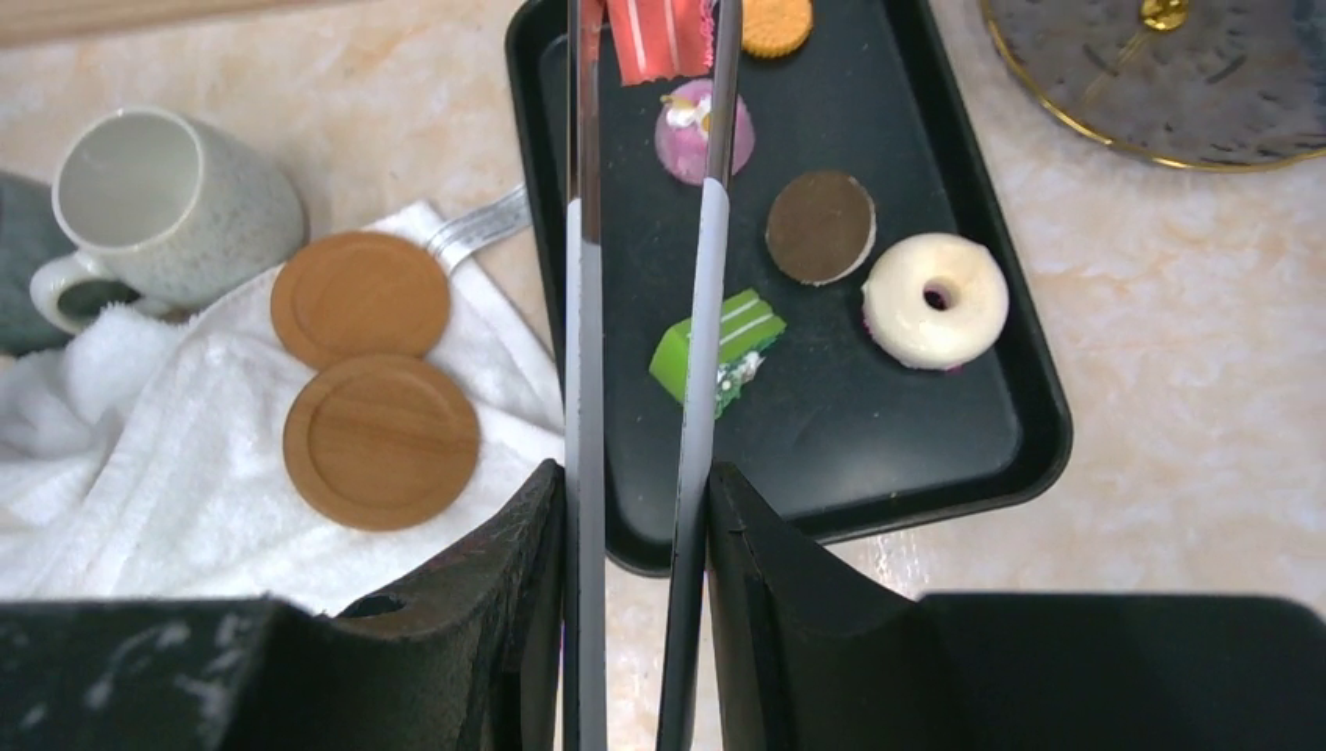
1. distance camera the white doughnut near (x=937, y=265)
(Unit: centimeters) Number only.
33.4
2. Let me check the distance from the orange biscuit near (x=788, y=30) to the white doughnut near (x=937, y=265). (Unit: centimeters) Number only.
17.0
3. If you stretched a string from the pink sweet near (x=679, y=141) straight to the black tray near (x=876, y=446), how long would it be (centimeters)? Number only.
19.3
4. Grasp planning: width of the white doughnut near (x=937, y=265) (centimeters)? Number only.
6.8
